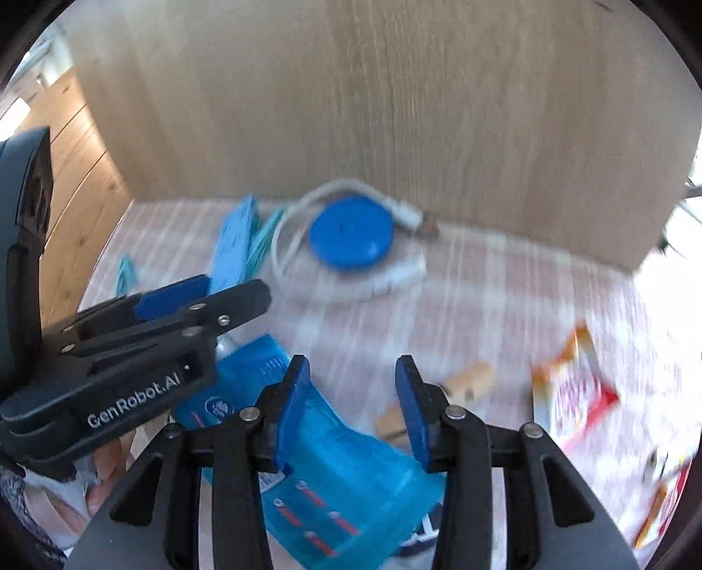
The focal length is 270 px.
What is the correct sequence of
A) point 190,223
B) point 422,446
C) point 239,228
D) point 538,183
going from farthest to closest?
point 190,223 > point 239,228 > point 538,183 > point 422,446

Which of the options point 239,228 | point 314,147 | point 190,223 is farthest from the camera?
point 190,223

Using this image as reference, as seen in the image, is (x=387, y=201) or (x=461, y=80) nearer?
(x=461, y=80)

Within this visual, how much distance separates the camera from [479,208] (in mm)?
136

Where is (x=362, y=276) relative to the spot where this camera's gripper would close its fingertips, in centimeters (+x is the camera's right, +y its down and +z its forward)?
(0.5, -4.5, 2.0)

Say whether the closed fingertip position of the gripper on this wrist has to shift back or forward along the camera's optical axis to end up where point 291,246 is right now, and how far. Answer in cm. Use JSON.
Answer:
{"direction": "forward", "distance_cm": 3.9}

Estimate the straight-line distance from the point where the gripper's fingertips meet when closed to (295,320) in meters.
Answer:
0.043

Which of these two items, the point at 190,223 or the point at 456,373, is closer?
the point at 456,373

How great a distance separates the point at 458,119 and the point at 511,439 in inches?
5.18

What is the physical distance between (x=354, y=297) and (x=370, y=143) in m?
0.084

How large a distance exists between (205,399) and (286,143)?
0.480ft

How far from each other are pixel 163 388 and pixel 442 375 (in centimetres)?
12.5

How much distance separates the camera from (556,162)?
0.093 meters

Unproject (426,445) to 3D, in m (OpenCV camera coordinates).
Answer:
(0.021, 0.044, 0.066)

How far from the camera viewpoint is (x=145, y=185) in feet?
0.721

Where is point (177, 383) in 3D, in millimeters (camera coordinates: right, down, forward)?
(-71, 37, 89)

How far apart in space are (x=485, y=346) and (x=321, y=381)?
8.4cm

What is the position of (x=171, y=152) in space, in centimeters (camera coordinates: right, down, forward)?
(-15.5, -12.0, 17.1)

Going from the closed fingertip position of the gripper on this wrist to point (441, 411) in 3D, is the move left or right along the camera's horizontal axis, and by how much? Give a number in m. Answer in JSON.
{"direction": "right", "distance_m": 0.028}

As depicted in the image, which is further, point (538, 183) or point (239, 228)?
point (239, 228)

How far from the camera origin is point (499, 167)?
0.111 metres

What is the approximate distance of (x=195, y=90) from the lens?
0.388 feet

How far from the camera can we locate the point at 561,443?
0.087 m

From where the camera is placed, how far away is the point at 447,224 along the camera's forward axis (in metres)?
0.154

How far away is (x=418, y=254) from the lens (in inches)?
5.88

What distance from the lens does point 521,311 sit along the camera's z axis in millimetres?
124

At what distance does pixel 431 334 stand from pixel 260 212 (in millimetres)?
143
